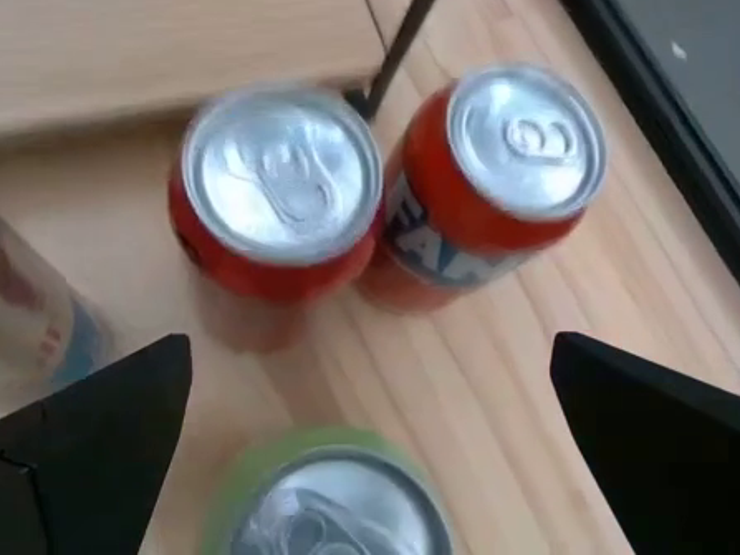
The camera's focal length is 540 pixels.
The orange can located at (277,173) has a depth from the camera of 13.8cm.
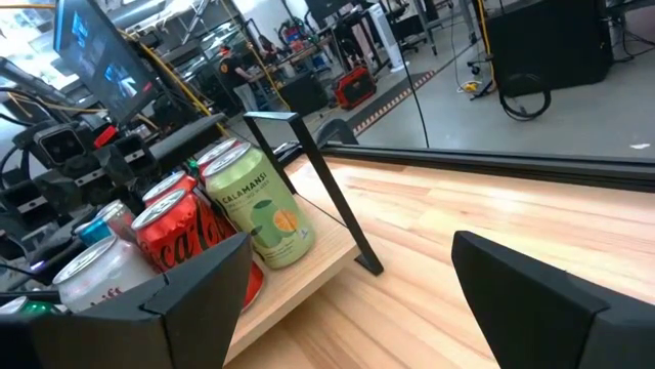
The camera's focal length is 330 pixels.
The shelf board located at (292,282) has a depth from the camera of 31.4cm.
